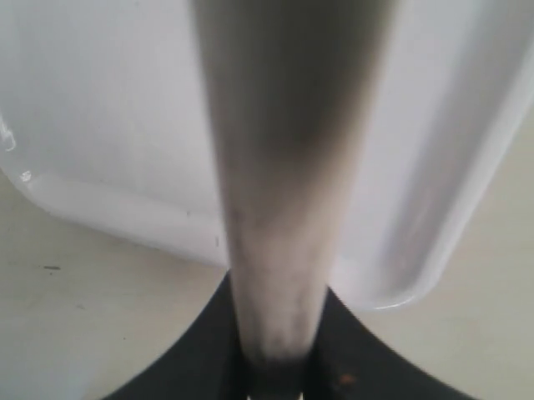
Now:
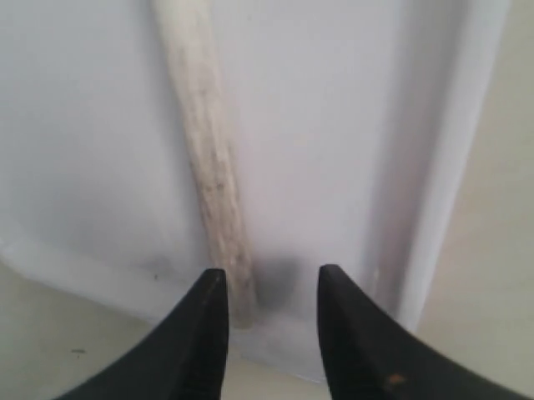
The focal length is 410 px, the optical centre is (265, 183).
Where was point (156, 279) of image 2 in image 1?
[153, 198]
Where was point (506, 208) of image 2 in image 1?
[502, 153]
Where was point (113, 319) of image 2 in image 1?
[98, 235]
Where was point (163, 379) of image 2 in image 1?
on the gripper
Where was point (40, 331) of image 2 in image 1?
[12, 244]
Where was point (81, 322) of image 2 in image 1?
[61, 237]
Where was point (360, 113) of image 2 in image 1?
[392, 52]
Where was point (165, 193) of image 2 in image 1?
[178, 112]
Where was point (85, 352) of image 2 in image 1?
[61, 266]
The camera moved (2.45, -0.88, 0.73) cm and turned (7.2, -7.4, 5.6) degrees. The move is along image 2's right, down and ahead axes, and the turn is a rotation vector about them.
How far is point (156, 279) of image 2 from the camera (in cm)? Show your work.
Match in image 1: (153, 198)
Lens distortion: small
Without the rotation = (153, 198) rotated by (-7.2, 7.4, -5.6) degrees = (212, 257)
Parallax in x = 212 - 156 = 56 px
Pixels from centre = 212 - 265 = -53 px
Depth = (focal length * move right - pixels from centre * move ahead) / parallax = (410 * 2.45 - (-53) * 0.73) / 56 = (1004.5 - (-38.69)) / 56 = 1043.19 / 56 = 18.6 cm
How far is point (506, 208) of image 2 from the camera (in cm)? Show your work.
Match in image 1: (502, 153)
Lens distortion: small
Without the rotation = (502, 153) rotated by (-7.2, 7.4, -5.6) degrees = (575, 177)
Parallax in x = 575 - 506 = 69 px
Pixels from centre = 575 - 265 = 310 px
Depth = (focal length * move right - pixels from centre * move ahead) / parallax = (410 * 2.45 - 310 * 0.73) / 69 = (1004.5 - 226.3) / 69 = 778.2 / 69 = 11.3 cm
